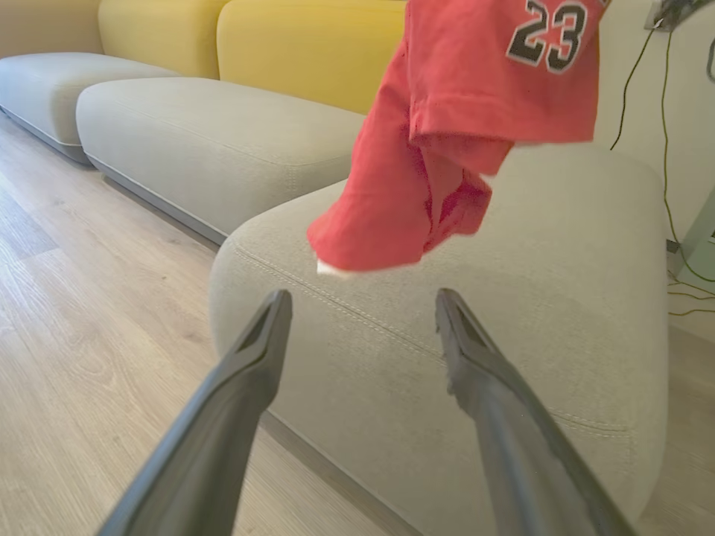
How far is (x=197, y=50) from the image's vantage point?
5.278 ft

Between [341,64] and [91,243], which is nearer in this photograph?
[91,243]

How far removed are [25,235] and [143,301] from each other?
0.54 metres

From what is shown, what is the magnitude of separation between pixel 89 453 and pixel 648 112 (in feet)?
5.32

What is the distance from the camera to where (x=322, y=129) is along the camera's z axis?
2.950 ft

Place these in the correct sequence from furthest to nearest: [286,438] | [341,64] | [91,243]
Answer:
1. [341,64]
2. [91,243]
3. [286,438]

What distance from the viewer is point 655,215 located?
0.62m

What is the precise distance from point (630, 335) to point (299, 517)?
48.6 centimetres

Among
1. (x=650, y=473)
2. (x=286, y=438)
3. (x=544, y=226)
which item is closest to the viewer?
(x=650, y=473)

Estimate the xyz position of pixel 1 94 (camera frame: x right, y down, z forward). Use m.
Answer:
(-1.852, -0.900, 1.836)

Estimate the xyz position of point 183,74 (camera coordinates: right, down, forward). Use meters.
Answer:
(-0.835, -0.933, 1.724)

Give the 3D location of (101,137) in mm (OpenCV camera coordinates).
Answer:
(-854, -437, 1209)

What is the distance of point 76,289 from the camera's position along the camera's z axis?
88.5cm

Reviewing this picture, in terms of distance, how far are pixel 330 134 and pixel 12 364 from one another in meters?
0.80

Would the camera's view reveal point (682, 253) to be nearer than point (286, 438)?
No

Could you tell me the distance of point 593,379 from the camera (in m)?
0.31

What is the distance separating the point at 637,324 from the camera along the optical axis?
357 mm

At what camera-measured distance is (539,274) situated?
1.307 feet

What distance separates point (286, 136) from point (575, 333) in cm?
72.3

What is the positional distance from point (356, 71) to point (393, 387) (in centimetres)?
110.6

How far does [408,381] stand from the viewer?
34.4 centimetres

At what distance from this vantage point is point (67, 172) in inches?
57.60

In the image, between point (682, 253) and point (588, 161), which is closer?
point (588, 161)
